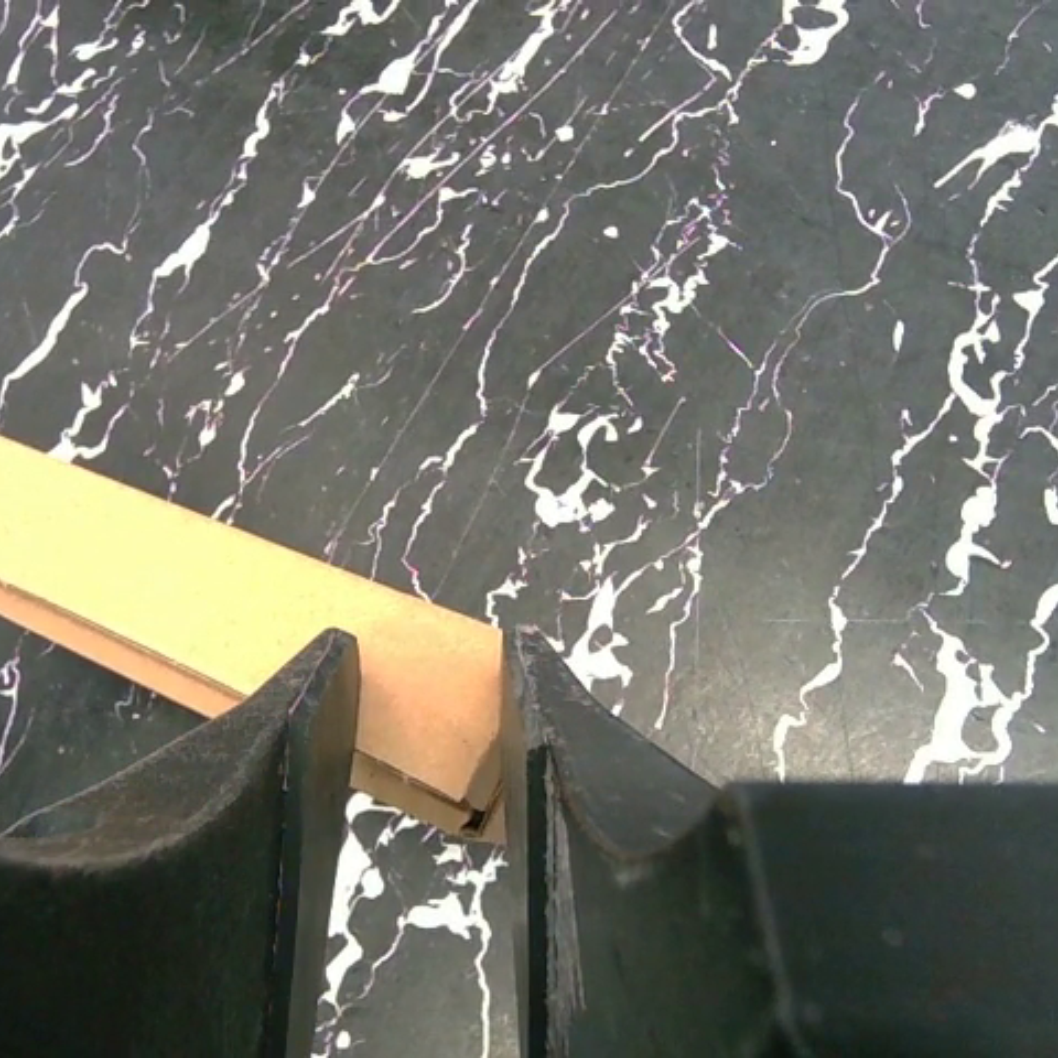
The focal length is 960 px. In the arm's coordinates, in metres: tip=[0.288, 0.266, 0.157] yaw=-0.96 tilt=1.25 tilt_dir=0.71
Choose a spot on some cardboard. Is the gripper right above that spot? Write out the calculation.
Cardboard: at (188, 605)
Spot straight below the gripper: (432, 659)
Error right in the picture ≈ -0.042 m
Error up in the picture ≈ 0.011 m
Picture right, in the arm's axes = (cos(yaw), sin(yaw)) = (cos(-0.96), sin(-0.96)) = (0.574, -0.819)
Picture up, in the arm's axes = (-sin(yaw), cos(yaw)) = (0.819, 0.574)
Move = error right × picture right + error up × picture up = -0.042 × (0.574, -0.819) + 0.011 × (0.819, 0.574) = (-0.015, 0.041) m
Goal = tip + move = (0.288, 0.266) + (-0.015, 0.041) = (0.273, 0.307) m
Length of the move = √((-0.015)² + 0.041²) = 0.044 m
Lined up (within 0.02 m)? 0.044 ≥ 0.02, so no
